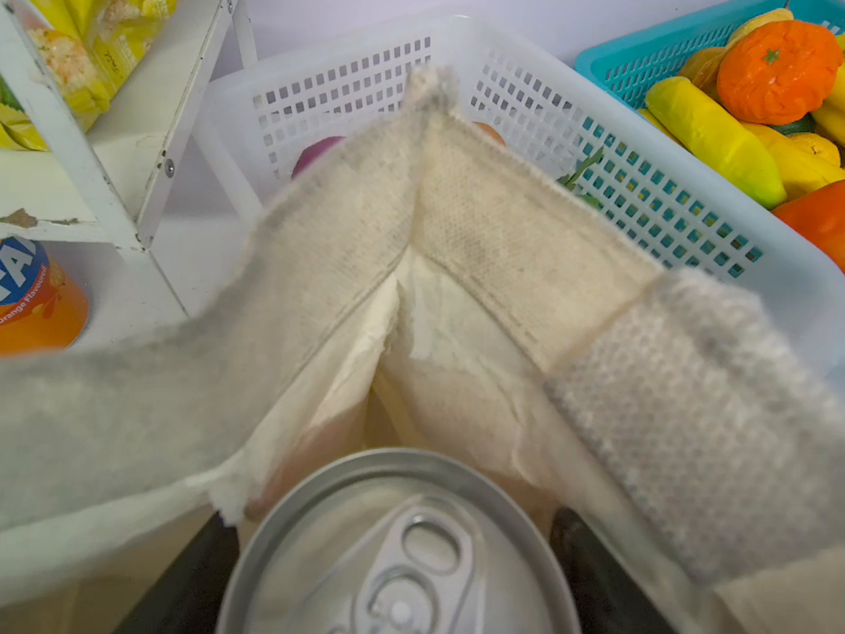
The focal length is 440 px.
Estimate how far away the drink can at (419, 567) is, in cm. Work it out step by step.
Real size ≈ 5.1 cm
Opposite edges: (236, 567), (559, 567)
Size in the image = 559 − 236 = 323 px
Depth = focal length × real size ÷ size in the image = 440 × 5.1 ÷ 323 = 6.9 cm
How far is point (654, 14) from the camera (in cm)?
46.2
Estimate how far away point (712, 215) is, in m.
0.287
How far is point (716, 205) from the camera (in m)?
0.277
